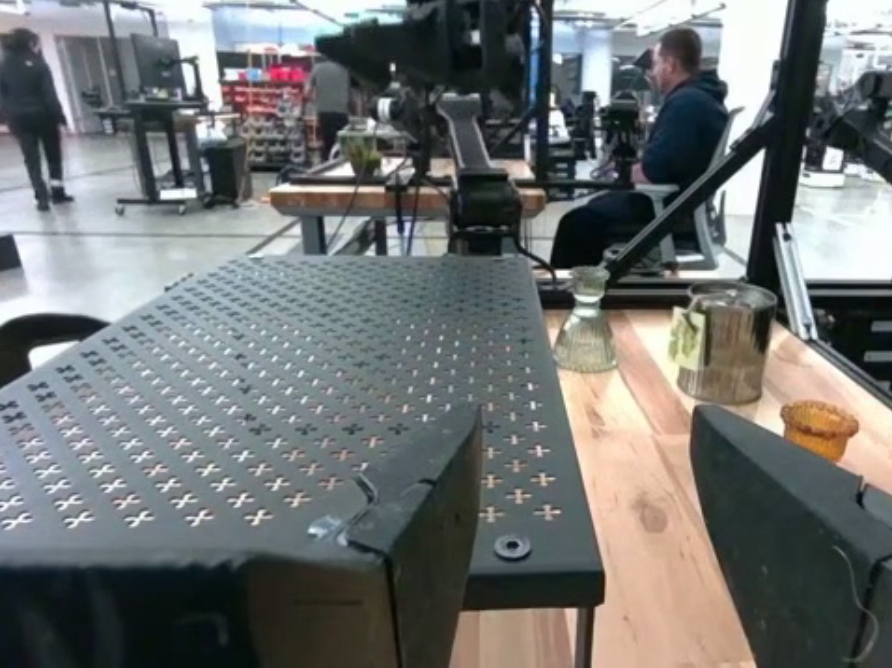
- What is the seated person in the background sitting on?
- An office chair
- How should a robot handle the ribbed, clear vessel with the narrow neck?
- Grip it gently around its narrow neck and keep it upright, as it looks like breakable glass.
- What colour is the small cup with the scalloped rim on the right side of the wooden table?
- The small cup is amber orange.
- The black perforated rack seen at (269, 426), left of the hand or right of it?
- Left.
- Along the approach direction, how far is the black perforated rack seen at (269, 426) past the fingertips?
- 85 mm.
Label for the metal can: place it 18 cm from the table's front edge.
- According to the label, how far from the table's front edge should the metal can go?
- 18 cm
